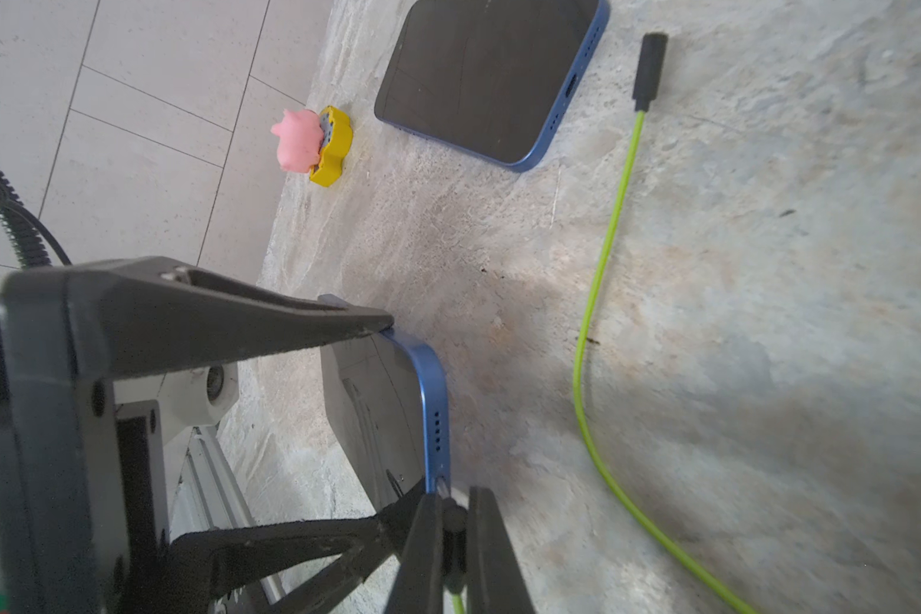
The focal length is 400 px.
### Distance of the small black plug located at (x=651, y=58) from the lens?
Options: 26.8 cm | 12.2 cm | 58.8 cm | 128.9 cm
12.2 cm

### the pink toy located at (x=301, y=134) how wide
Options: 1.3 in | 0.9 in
1.3 in

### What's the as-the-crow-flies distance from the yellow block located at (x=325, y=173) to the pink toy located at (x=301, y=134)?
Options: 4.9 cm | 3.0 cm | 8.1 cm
3.0 cm

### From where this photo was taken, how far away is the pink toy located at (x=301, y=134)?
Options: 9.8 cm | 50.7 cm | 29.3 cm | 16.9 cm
29.3 cm

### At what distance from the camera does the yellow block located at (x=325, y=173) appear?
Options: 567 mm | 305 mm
305 mm

